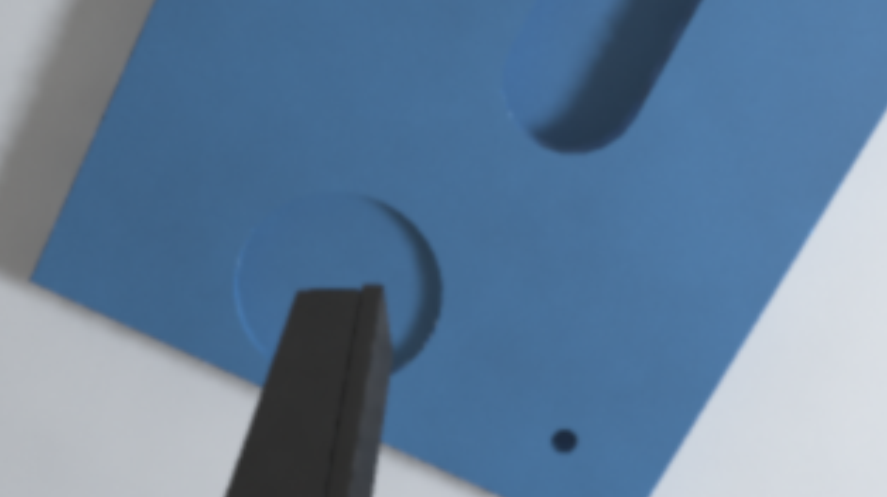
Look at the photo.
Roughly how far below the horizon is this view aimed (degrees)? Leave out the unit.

74

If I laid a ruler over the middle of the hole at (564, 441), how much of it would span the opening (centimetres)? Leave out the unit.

0.6

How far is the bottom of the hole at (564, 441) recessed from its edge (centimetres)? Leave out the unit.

0.5

